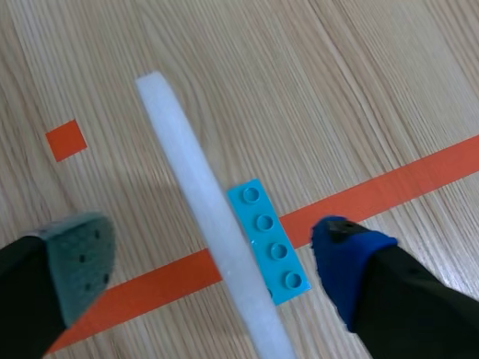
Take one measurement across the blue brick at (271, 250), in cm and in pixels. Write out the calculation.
Physical size ≈ 7.0 cm
Endpoints: (240, 184), (294, 297)
Size in the image = √((294 - 240)² + (297 - 184)²) = 125 px
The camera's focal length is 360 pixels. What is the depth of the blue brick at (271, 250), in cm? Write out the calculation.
Distance = focal length · physical size / size in the image = 360 · 7.0 / 125 = 20.2 cm
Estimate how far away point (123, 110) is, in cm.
22.2
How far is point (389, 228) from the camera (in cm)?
21.0
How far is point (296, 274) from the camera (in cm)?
19.4
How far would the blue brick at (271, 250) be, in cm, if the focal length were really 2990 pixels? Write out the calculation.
Distance = focal length · physical size / size in the image = 2990 · 7.0 / 125 = 167.4 cm
